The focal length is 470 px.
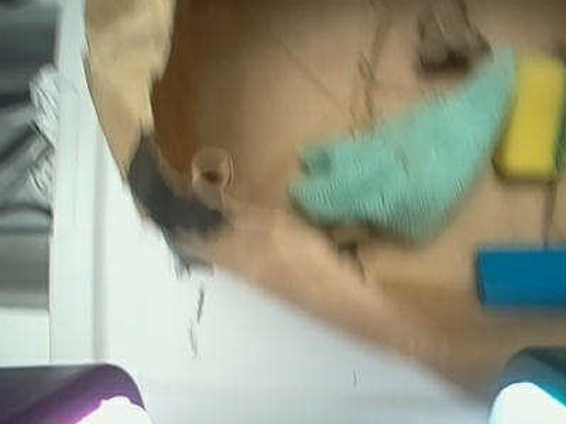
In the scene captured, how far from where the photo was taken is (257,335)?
254 millimetres

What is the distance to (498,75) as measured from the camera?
0.687 ft

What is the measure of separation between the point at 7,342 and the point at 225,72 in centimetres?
22.5

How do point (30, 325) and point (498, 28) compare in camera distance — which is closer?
point (498, 28)

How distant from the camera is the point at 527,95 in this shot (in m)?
0.207

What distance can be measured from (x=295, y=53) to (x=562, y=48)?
14.1cm

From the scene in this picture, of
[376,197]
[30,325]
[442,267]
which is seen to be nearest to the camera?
[376,197]

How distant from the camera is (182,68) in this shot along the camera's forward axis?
254 mm

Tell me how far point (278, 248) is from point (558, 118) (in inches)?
6.29

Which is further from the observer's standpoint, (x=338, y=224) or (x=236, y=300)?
(x=236, y=300)

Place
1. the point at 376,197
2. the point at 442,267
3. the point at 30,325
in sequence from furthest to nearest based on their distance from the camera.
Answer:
the point at 30,325
the point at 442,267
the point at 376,197

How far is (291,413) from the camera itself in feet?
0.809

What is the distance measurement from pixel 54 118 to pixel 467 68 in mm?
240

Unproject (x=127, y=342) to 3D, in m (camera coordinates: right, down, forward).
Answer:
(-0.088, 0.074, 0.263)

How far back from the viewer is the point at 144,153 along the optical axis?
136 millimetres

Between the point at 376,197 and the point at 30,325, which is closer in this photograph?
the point at 376,197

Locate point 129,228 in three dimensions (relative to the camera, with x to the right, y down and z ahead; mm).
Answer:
(-89, 9, 271)

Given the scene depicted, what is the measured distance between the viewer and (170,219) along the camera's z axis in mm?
137

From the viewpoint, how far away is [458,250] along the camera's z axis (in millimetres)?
238

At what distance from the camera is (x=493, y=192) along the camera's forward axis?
9.44 inches

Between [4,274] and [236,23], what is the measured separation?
0.221 meters

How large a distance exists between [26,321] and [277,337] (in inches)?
6.79

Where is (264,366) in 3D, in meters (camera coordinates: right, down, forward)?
(-0.010, 0.084, 0.252)
